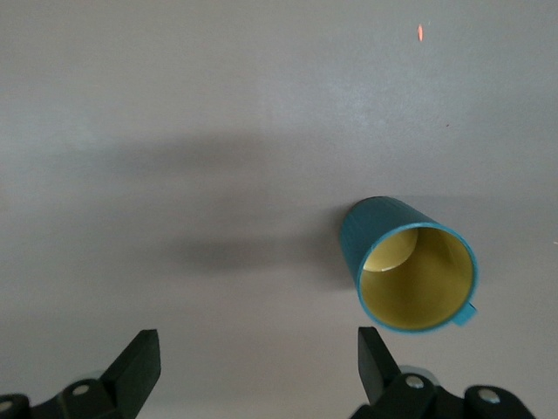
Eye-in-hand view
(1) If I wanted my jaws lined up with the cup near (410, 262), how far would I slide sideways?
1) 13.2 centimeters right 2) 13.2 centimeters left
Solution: 1)
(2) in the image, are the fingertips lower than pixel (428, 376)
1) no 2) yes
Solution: 1)
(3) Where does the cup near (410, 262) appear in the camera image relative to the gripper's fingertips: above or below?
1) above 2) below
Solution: 1)
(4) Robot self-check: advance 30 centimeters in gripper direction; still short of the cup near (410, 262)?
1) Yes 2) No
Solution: 2)
